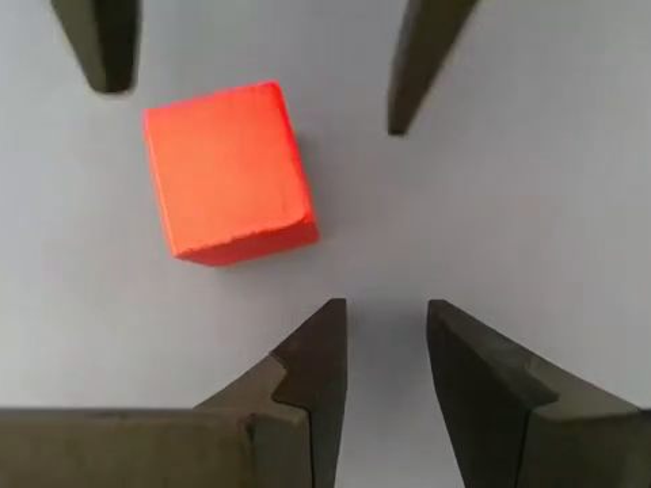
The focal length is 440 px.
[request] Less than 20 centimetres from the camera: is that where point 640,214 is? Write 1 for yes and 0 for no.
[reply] 1
